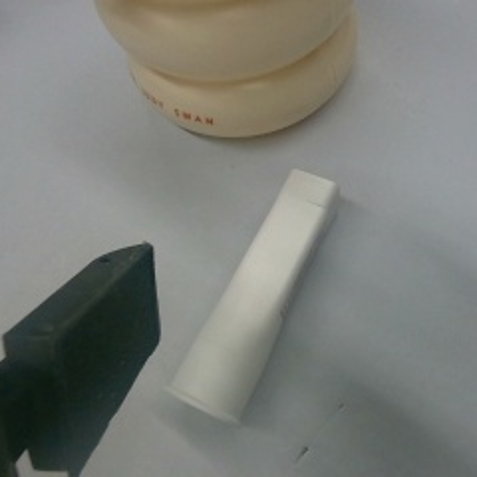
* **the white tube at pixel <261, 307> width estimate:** 0.8 inches
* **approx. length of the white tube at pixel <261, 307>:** 3.4 inches
